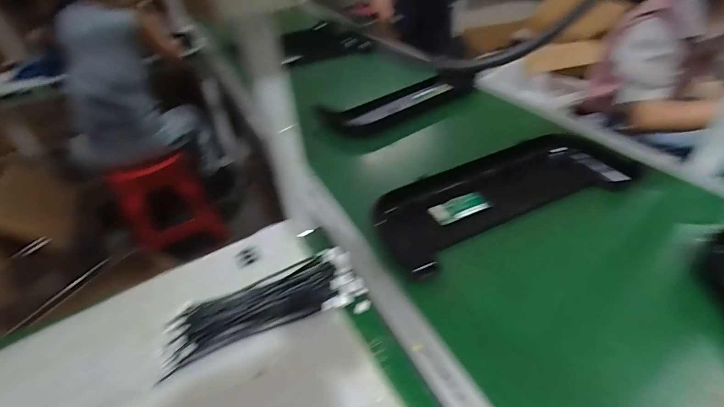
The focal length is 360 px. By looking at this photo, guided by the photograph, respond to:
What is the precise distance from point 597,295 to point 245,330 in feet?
1.695

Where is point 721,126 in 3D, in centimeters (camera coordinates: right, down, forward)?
(67.9, -14.5, 68.7)

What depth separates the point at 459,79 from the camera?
110.6 centimetres

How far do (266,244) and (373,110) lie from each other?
1.965 feet

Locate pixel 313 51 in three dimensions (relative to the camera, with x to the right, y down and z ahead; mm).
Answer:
(-188, -593, 1413)

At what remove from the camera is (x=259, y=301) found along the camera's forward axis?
0.526 metres

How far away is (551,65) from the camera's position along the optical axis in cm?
178.1

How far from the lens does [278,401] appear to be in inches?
16.89

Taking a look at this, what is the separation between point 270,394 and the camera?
1.429ft

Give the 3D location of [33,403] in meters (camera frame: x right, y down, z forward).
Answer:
(-0.407, 0.248, 0.451)

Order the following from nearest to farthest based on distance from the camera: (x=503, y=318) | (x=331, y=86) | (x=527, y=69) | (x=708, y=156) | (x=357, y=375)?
(x=357, y=375) → (x=503, y=318) → (x=708, y=156) → (x=331, y=86) → (x=527, y=69)

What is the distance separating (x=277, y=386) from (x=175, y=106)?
4.823 ft

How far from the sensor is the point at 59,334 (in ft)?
1.688

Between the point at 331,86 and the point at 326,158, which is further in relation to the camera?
the point at 331,86

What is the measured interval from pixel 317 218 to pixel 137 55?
114.5cm

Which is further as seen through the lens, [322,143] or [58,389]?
[322,143]

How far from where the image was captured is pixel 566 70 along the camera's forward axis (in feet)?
5.586

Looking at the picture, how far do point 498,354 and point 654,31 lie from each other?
96.9 centimetres

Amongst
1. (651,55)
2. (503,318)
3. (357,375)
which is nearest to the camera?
(357,375)

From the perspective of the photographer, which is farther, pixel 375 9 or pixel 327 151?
pixel 375 9

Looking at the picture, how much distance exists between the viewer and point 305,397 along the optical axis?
429mm

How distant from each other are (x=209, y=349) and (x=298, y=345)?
119mm

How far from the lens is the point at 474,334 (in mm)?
555
